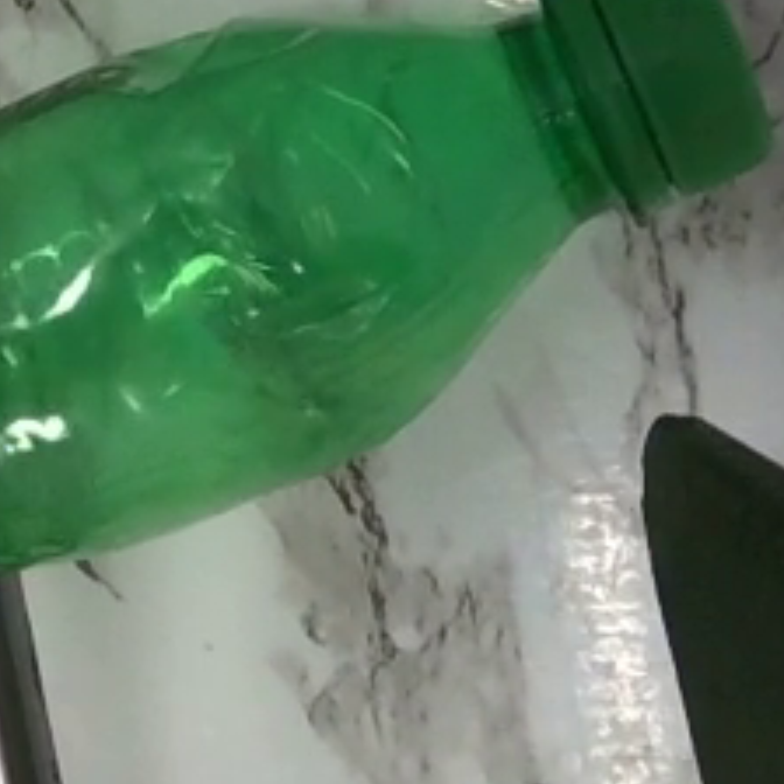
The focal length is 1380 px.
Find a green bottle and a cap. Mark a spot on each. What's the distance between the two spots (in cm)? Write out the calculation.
Green bottle: at (180, 281), depth ~ 15.2 cm
Cap: at (645, 36), depth ~ 15.3 cm
Offset across the image ~ 5.9 cm
Depth offset = 15.3 - 15.2 = 0.1 cm
Total distance = sqrt(offset across the image**2 + depth offset**2) = sqrt(5.9**2 + 0.1**2) = 5.9 cm
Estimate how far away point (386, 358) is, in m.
0.156
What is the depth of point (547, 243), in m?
0.165
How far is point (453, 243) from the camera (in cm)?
15.6
